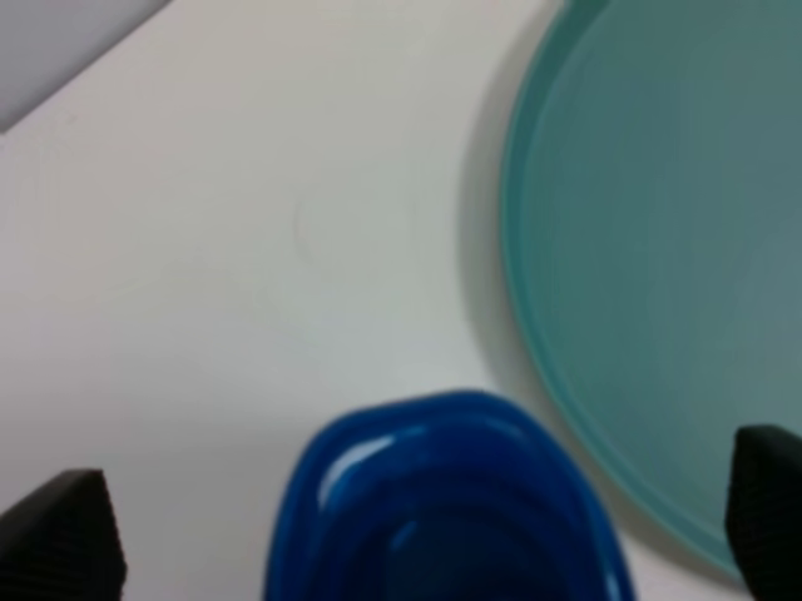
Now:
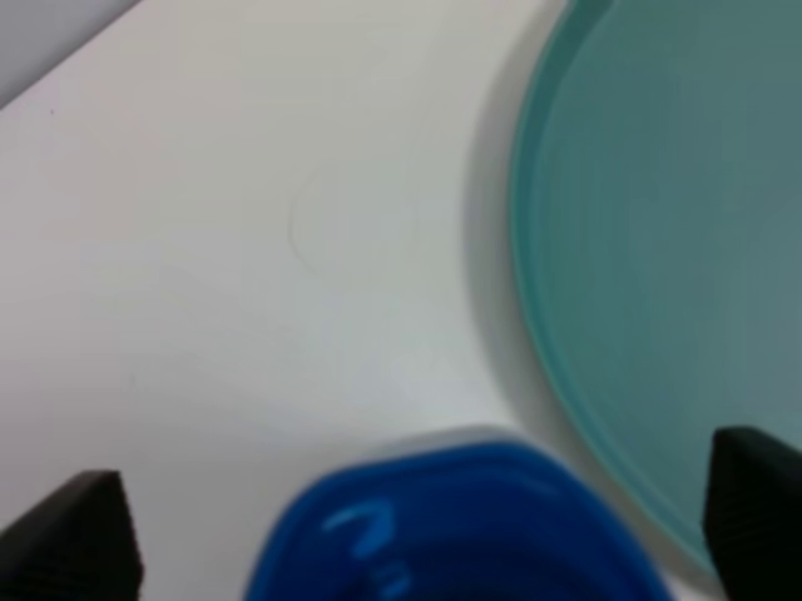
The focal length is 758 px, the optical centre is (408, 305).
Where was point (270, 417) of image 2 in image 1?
[279, 405]
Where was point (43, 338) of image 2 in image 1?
[69, 334]
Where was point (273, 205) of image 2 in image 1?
[281, 210]
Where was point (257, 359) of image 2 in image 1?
[267, 352]
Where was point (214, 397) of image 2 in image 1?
[228, 387]
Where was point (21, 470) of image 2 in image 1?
[50, 455]
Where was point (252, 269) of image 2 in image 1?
[261, 269]
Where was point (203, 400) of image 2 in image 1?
[217, 390]
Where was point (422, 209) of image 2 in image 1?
[418, 213]
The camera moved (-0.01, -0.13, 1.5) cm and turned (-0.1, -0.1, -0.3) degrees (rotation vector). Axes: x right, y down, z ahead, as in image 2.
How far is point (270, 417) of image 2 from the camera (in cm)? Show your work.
Same point in image 1: (279, 405)
Lens distortion: small
Corrected for the turn = (279, 405) rotated by (0.1, 0.1, 0.3) degrees = (280, 403)
Disparity in y = 403 - 417 = -14 px
Pixels from centre = 403 - 305 = 98 px
Depth = (focal length × move down - pixels from centre × move ahead) / disparity = (758 × (-0.13) - 98 × 1.5) / (-14) = (-98.54 - 147) / (-14) = -245.54 / (-14) = 17.5 cm
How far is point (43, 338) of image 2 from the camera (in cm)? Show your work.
Same point in image 1: (69, 334)
Lens distortion: small
Corrected for the turn = (69, 334) rotated by (0.1, 0.1, 0.3) degrees = (70, 331)
Disparity in x = 70 - 43 = 27 px
Pixels from centre = 70 - 408 = -338 px
Depth = (focal length × move right - pixels from centre × move ahead) / disparity = (758 × (-0.01) - (-338) × 1.5) / 27 = (-7.58 - (-507)) / 27 = 499.42 / 27 = 18.5 cm
